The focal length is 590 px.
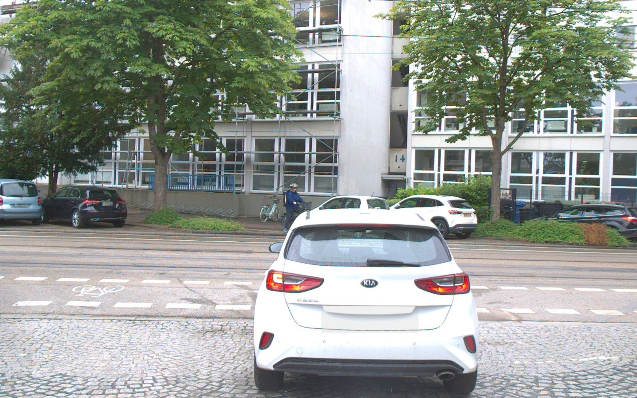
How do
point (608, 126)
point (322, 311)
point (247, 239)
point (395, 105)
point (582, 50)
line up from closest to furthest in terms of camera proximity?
point (322, 311)
point (247, 239)
point (582, 50)
point (608, 126)
point (395, 105)

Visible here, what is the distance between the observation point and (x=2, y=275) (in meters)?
10.4

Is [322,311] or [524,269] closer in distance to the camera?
[322,311]

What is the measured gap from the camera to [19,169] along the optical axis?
28.0 m

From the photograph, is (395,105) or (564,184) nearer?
(564,184)

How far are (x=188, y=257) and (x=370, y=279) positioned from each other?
957 centimetres

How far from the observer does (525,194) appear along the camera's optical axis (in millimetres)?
34981

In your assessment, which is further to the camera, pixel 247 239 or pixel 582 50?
pixel 582 50

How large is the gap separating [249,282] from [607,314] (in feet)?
18.9

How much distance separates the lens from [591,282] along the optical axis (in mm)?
11292

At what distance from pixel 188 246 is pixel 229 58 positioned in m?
9.15

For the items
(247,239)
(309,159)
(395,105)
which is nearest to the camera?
(247,239)

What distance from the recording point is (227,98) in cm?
2755

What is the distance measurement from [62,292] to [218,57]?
42.8 feet

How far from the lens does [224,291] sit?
952 centimetres

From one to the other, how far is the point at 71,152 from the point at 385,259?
92.6 ft

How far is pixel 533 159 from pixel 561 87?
46.8 ft

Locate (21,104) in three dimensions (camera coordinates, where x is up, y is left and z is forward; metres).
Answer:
(4.08, 13.45, 26.57)

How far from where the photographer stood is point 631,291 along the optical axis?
34.4ft

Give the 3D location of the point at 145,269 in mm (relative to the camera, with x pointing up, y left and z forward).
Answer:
(-1290, 3343, 11362)

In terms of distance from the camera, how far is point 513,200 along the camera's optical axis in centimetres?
3470

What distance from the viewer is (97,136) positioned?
25144mm

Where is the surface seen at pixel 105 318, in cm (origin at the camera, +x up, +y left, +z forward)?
(-146, 273, 757)
